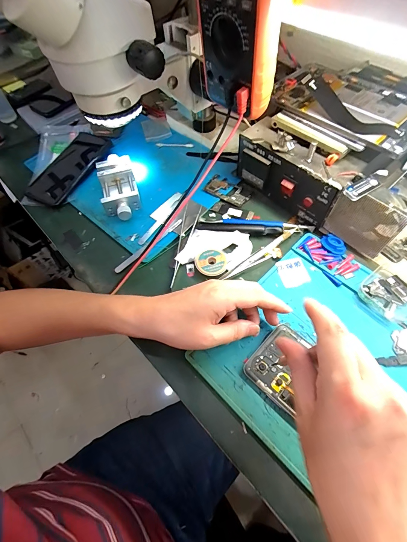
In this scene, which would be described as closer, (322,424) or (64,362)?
(322,424)

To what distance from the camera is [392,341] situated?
0.31 m

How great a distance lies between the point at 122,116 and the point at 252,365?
35.8 centimetres

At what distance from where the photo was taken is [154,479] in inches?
16.24

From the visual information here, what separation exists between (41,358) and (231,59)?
3.983ft

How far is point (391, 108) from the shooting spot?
35.6 cm

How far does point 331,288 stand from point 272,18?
291 mm

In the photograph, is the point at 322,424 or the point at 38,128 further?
the point at 38,128

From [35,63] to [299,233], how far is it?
778 mm

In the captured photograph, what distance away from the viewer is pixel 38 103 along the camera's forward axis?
2.348 feet

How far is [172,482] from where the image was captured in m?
0.42

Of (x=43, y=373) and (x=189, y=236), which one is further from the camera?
(x=43, y=373)

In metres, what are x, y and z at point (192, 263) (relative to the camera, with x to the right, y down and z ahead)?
(-0.016, -0.010, 0.382)

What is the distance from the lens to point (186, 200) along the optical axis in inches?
13.74

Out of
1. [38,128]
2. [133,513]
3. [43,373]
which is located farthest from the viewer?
[43,373]

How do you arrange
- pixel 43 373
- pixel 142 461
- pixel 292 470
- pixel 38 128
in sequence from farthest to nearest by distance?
pixel 43 373
pixel 38 128
pixel 142 461
pixel 292 470

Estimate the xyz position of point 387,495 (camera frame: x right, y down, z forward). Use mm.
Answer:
(101, 124, 149)

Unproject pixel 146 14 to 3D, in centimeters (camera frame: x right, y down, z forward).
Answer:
(-6.0, -27.2, 28.6)

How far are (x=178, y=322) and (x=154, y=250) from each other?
0.533 ft

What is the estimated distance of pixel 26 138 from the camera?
0.55 meters

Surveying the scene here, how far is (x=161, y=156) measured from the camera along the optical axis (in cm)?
49.8

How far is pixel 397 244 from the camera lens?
0.38 metres

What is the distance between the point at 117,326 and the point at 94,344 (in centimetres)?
92.2
